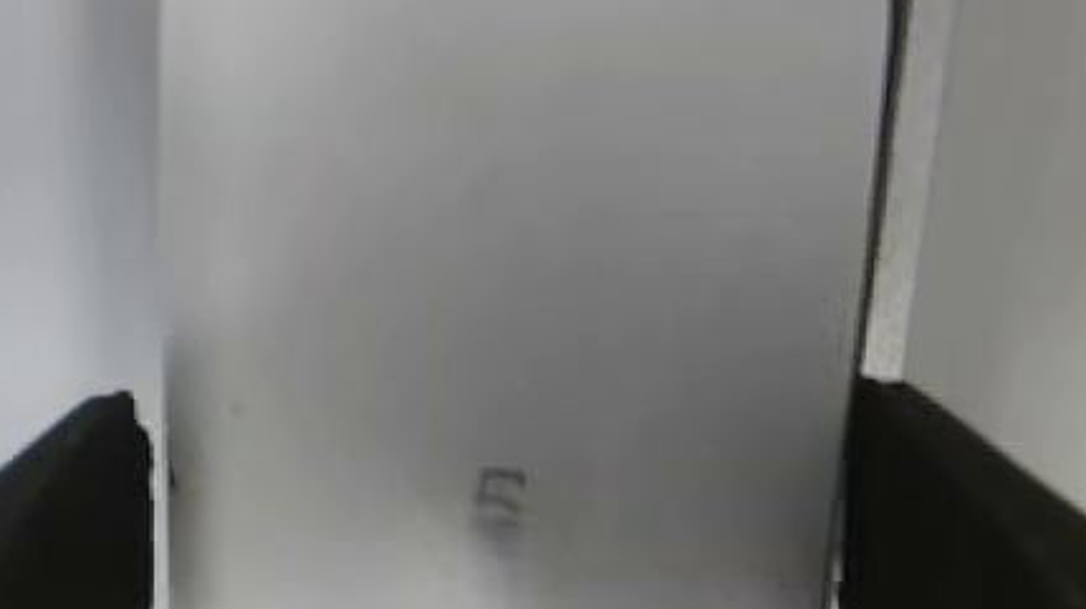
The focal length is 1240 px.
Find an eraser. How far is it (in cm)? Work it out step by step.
Position in the image: (524, 205)
Edge pixels: (170, 341), (854, 341)
Span in pixels = 854 - 170 = 684 px
True span ≈ 6.1 cm
Depth = focal length * true span / span in pixels = 1240 * 6.1 / 684 = 11.1 cm
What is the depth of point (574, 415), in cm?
11.1
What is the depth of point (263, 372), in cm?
11.0
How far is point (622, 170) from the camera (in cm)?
10.6
